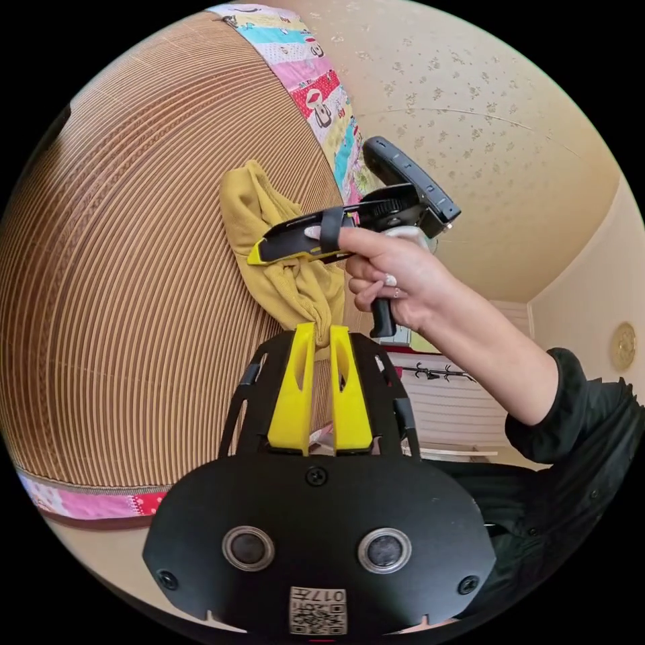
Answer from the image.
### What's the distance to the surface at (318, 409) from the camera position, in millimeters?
585 mm

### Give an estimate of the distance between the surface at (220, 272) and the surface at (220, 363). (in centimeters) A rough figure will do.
13 cm

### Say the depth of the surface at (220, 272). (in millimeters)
240 mm

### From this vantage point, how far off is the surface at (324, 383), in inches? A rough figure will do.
24 in

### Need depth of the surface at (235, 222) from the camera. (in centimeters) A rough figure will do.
21 cm

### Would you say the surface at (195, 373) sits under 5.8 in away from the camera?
No

